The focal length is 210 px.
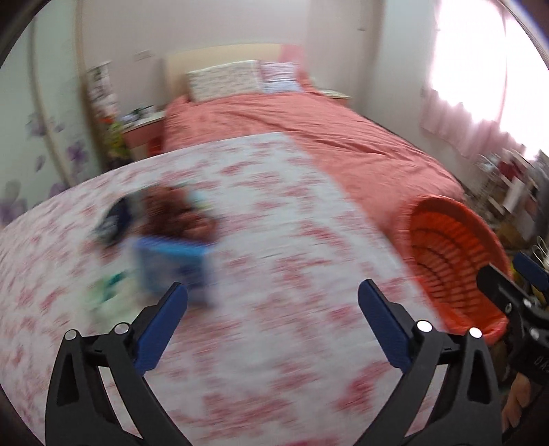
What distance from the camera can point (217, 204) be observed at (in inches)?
10.54

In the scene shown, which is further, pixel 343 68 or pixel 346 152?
pixel 343 68

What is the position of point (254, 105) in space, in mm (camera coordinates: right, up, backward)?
(-149, 929, -1469)

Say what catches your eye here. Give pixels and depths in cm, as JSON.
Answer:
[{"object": "floral cloth", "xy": [274, 360], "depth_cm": 14.3}, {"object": "blue packet", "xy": [174, 263], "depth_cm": 15.4}, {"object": "red-brown wrapper", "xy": [171, 212], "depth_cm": 17.5}]

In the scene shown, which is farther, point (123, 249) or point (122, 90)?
point (122, 90)

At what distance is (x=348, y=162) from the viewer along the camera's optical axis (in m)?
0.859

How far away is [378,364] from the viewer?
0.134m

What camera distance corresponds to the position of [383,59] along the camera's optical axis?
189.8cm

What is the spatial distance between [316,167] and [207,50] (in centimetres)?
203.1

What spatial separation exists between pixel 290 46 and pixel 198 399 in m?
2.600

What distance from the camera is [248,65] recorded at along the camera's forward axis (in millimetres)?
1595

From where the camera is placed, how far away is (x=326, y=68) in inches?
80.94

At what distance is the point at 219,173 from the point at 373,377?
1.073ft

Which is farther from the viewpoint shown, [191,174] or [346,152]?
[346,152]

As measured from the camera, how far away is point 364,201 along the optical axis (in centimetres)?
65.7

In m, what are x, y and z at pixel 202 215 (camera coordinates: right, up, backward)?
(-0.064, 0.008, -0.185)

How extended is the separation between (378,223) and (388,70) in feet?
8.832

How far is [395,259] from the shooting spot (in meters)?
0.210
